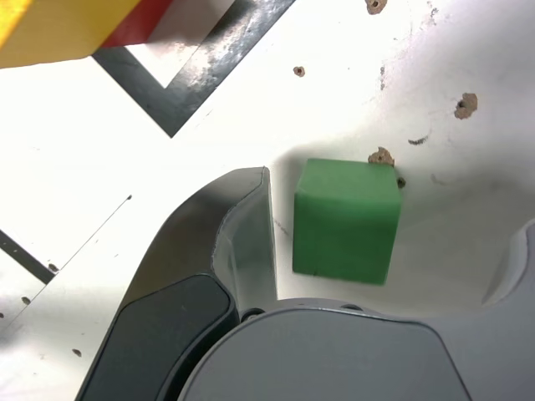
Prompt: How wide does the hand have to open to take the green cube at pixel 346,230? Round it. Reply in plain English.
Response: About 4 cm, judging by the image.

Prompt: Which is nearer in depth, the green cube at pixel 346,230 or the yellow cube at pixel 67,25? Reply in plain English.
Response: I'd say the yellow cube.

